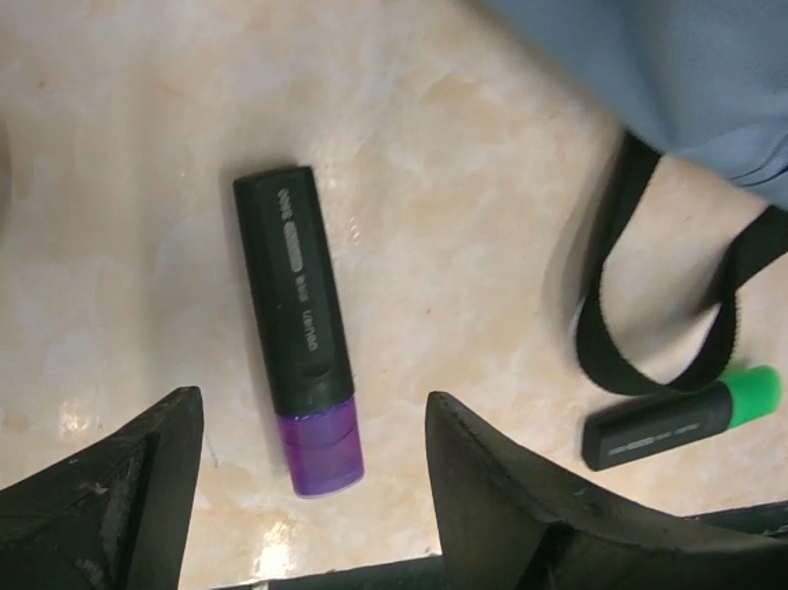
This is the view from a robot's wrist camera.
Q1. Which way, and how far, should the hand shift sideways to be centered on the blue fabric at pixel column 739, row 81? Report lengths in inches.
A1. right 4.2

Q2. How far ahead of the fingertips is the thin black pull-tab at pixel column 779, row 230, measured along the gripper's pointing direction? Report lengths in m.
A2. 0.118

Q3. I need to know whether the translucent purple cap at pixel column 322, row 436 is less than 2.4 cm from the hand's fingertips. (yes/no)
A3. No.

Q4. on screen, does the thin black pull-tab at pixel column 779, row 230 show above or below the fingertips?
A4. Above.

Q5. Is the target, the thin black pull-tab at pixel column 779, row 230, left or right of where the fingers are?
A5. right

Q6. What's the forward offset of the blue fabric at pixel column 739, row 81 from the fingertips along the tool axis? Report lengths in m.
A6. 0.060

